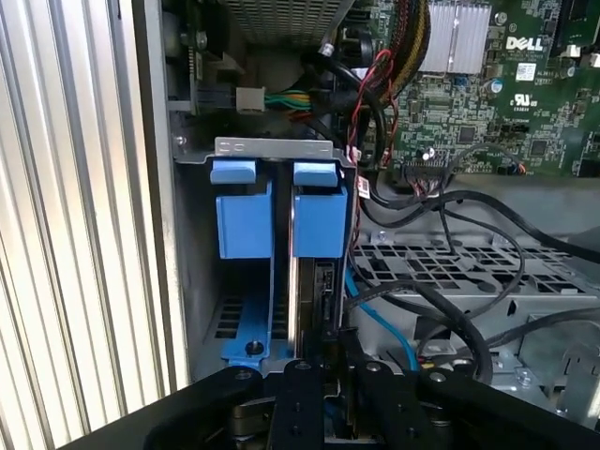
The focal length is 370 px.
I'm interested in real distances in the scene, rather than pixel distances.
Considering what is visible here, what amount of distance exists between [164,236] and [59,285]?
242 millimetres

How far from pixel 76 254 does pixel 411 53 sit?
293mm

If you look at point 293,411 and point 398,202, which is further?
point 398,202

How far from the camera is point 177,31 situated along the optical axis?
0.428 ft

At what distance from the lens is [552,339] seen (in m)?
0.21

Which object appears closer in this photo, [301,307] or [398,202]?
[301,307]

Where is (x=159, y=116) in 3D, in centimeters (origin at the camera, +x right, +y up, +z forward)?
(-4.6, 3.7, 12.1)

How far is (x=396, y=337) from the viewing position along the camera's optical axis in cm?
22.7

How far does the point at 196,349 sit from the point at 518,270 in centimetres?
22.1

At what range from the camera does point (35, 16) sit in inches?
10.01

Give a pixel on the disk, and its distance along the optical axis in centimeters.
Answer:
[322,282], 16.3 centimeters

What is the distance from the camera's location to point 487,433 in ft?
0.28

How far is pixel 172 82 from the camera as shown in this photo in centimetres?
13.2

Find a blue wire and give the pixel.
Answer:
[381, 321]

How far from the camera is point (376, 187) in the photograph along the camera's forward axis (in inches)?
11.42

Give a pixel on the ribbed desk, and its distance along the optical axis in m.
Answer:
(66, 234), 0.303 m

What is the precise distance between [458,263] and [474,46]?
15.1 centimetres

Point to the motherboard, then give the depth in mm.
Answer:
(487, 104), 269 mm

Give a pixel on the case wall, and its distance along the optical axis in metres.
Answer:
[155,187], 0.130 metres

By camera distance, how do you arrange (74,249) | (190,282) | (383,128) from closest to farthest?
(190,282) → (383,128) → (74,249)

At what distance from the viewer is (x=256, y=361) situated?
194 mm

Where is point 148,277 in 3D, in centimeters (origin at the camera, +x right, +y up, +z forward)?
(-12.9, -4.0, 31.8)
